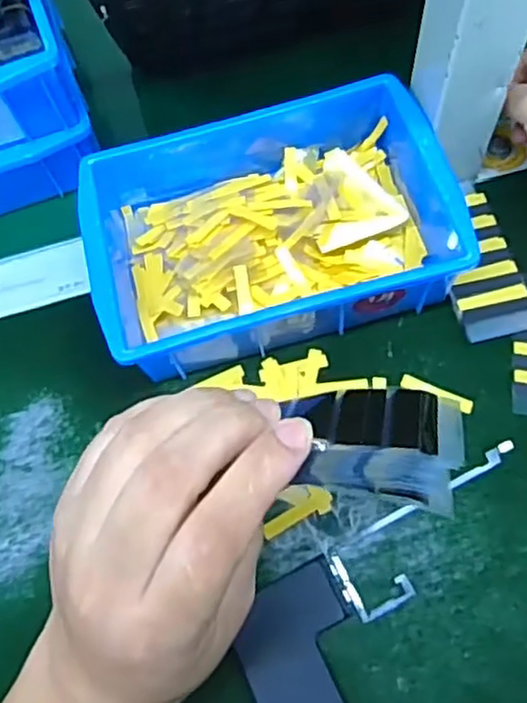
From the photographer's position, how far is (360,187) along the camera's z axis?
39.3cm

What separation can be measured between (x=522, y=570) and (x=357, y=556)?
3.20 inches

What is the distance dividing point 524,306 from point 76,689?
29.6 cm

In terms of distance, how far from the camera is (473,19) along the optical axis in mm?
291

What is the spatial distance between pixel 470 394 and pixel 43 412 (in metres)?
0.245

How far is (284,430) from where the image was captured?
207mm

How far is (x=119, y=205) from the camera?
0.429 m

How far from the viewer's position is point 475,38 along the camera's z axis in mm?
303

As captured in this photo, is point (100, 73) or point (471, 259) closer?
point (471, 259)

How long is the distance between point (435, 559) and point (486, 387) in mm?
96

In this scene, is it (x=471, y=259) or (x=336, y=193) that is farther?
(x=336, y=193)

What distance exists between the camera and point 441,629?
344 millimetres

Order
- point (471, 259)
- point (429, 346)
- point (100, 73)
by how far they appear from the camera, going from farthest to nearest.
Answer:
1. point (100, 73)
2. point (429, 346)
3. point (471, 259)

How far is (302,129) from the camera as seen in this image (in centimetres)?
40.3

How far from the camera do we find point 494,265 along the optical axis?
403 millimetres

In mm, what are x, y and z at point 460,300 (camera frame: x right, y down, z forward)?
(116, -34, 394)

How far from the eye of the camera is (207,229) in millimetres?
398

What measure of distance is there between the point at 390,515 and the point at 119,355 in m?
0.162

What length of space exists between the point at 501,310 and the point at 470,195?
8.3cm

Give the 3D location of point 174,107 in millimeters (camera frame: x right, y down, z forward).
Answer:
(-73, -204, 525)

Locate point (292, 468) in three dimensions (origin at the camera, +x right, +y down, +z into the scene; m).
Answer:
(0.008, 0.031, 0.200)

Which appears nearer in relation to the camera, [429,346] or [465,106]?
[465,106]

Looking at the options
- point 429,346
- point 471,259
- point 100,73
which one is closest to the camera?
point 471,259
